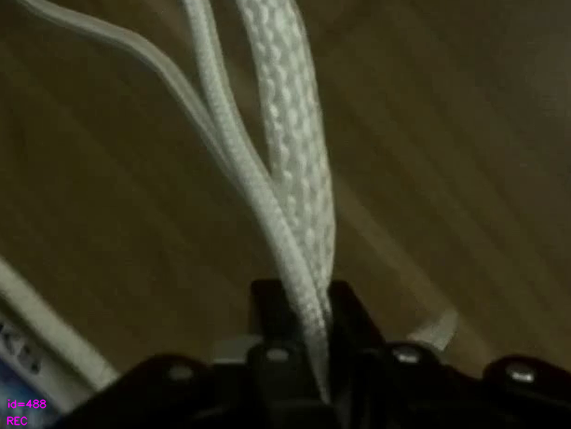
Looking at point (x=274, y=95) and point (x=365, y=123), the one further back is point (x=365, y=123).
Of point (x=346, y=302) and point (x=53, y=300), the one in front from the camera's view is point (x=346, y=302).
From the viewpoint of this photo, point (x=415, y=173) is 34.4 cm away.
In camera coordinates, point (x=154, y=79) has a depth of 32.6 cm.
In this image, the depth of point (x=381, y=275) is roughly 35.9 cm.
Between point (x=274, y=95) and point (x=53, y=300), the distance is 24.3 cm.
